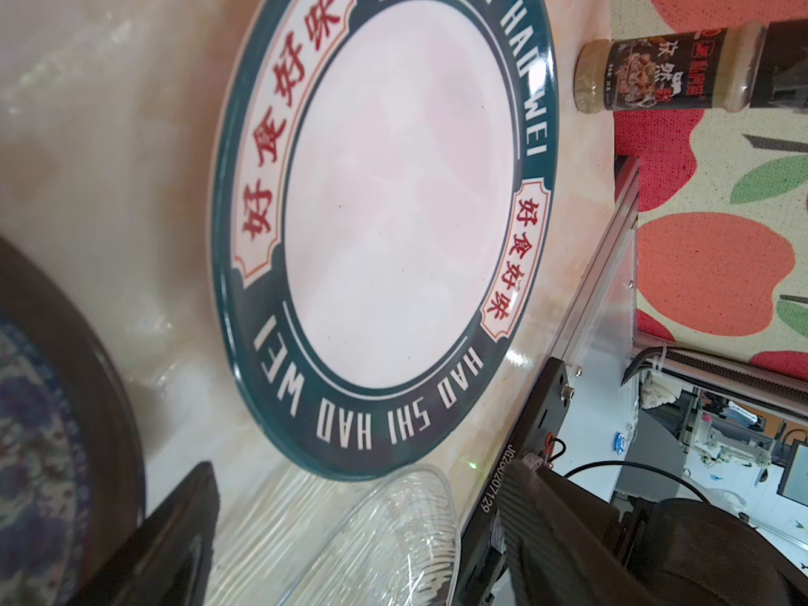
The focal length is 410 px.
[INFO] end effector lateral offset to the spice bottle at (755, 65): Right by 7.4 inches.
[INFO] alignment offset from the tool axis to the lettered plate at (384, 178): Right by 0.3 inches, up by 1.8 inches.
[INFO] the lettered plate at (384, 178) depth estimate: 5.4 inches.
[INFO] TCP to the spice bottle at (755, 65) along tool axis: 5.8 inches.
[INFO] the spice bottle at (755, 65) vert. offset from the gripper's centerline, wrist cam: Up by 2.9 inches.
